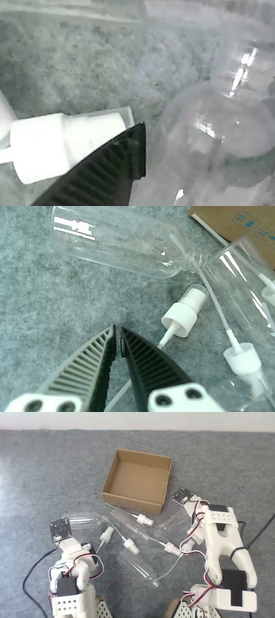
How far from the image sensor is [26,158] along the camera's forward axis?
0.409 ft

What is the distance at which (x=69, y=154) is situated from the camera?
0.126 m

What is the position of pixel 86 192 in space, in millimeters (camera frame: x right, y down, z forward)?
(-14, 25, 99)

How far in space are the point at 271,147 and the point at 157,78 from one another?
0.185 ft

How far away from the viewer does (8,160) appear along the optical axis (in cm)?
12.8

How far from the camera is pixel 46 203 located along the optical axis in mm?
94

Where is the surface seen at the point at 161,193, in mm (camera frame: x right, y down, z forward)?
(10, 37, 141)

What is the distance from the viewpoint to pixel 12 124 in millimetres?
129

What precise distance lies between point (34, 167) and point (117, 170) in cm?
3.4

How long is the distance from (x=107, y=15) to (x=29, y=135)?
0.050 metres

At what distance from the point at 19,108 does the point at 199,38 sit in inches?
2.91

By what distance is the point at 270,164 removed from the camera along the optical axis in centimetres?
14.0

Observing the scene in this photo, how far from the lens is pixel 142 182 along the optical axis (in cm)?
14.0

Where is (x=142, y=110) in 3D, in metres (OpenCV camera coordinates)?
(0.002, 0.003, 0.137)

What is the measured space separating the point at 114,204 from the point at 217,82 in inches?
2.46

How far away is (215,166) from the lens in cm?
13.6

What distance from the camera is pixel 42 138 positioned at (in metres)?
0.125
